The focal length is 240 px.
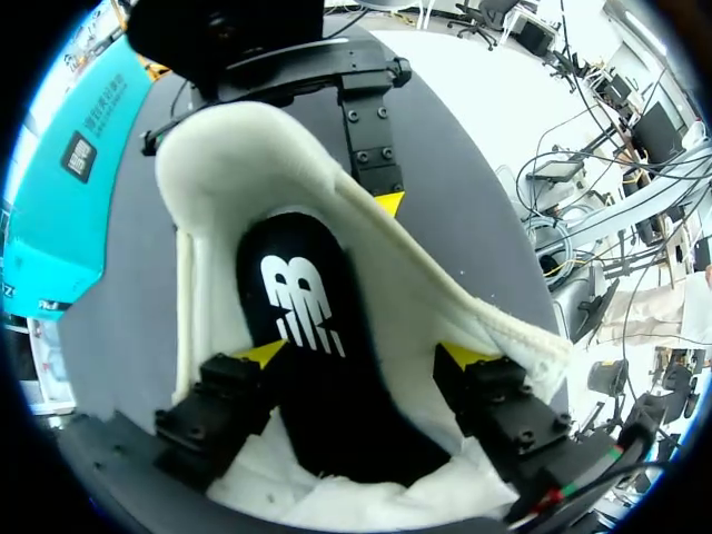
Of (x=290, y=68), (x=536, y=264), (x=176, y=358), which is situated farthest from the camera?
(x=536, y=264)

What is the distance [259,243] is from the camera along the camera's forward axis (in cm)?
10.2

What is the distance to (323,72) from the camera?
7.4cm

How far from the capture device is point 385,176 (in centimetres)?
10.3

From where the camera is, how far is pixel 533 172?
648 millimetres

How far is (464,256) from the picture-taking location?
0.524ft

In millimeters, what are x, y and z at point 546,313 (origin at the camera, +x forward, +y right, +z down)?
(155, 164, 45)

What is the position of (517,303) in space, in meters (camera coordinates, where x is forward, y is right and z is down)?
(0.155, 0.126, 0.033)

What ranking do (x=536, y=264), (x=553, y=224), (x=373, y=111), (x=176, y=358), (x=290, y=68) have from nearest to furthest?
(x=290, y=68)
(x=373, y=111)
(x=176, y=358)
(x=536, y=264)
(x=553, y=224)

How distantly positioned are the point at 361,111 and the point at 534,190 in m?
0.88

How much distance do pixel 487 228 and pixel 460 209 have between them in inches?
1.10

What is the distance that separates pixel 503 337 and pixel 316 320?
8.0cm

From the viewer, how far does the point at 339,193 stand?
0.07 metres

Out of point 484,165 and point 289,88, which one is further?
point 484,165

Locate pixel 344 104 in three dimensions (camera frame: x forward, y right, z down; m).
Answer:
(0.090, -0.008, -0.073)

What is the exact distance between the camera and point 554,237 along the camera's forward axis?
27.45 inches

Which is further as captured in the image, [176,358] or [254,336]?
[176,358]

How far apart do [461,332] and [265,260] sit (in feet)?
0.30

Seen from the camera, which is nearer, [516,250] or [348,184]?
[348,184]

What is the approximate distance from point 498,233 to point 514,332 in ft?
0.41

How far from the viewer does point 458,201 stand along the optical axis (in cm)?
16.9

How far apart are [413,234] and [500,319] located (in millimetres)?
98

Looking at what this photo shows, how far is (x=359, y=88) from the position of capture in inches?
3.23
